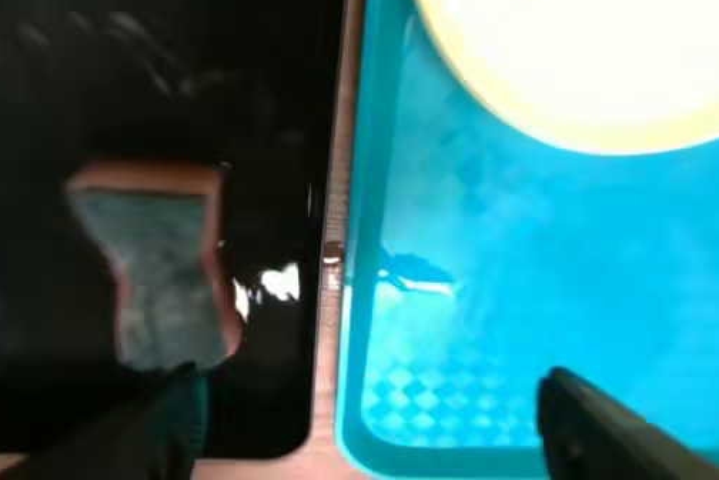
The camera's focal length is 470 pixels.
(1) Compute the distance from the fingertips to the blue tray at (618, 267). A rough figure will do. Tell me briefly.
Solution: 0.18 meters in a straight line.
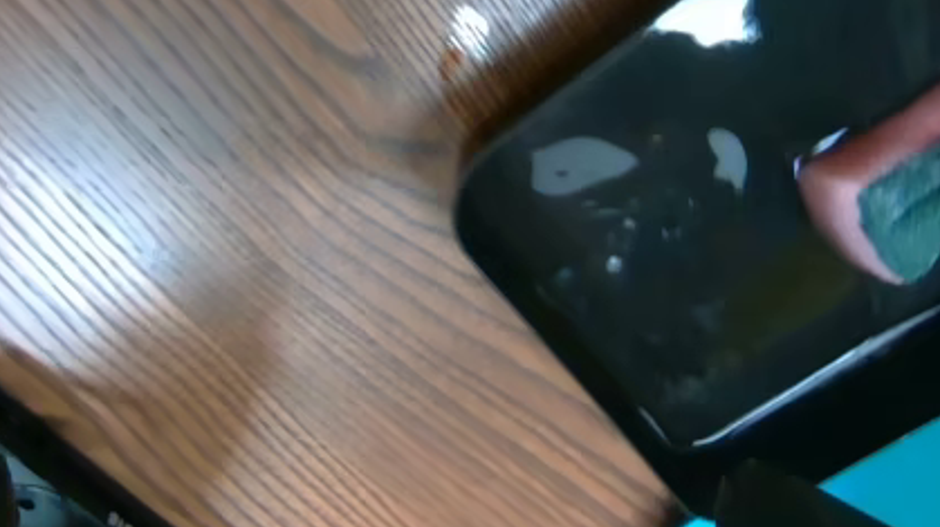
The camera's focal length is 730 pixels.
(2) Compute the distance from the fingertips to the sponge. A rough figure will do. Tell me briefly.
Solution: 0.23 meters in a straight line.
